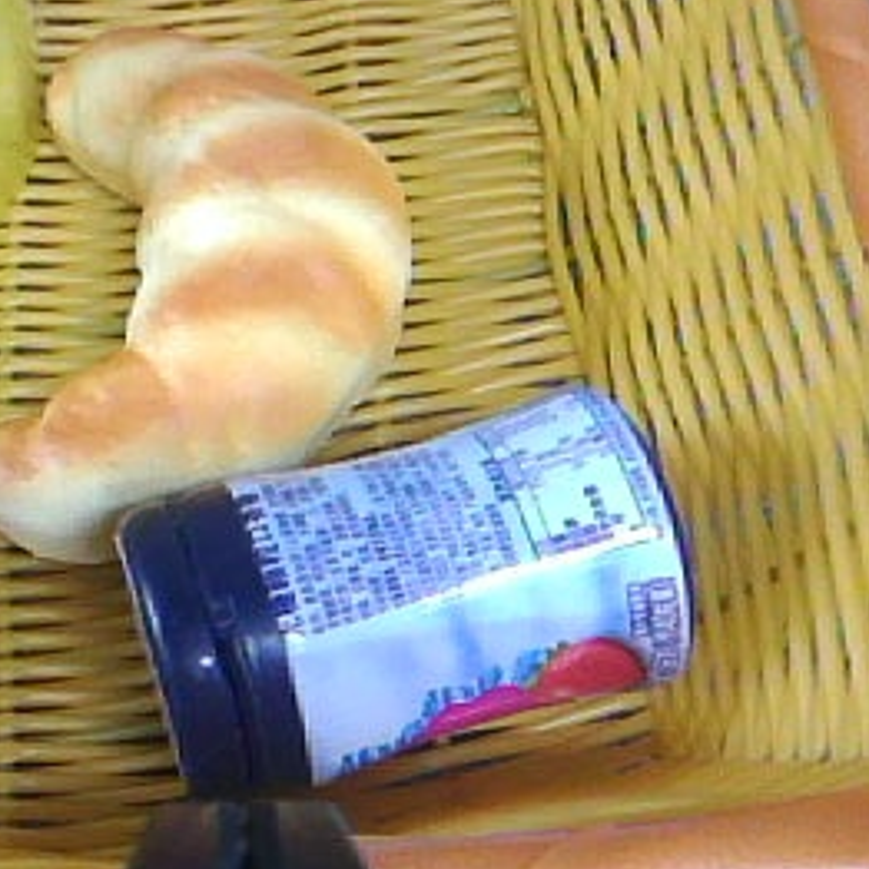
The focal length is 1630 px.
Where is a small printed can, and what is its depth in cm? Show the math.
Location: (359, 611)
Endpoints: (154, 665), (677, 518)
Span in the image = √((677 − 154)² + (665 − 518)²) = 543 px
Real span ≈ 7.9 cm
Distance = focal length × real span ÷ span in the image = 1630 × 7.9 ÷ 543 = 23.7 cm
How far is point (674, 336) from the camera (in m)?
0.279
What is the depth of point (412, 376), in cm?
30.0
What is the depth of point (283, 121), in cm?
28.6
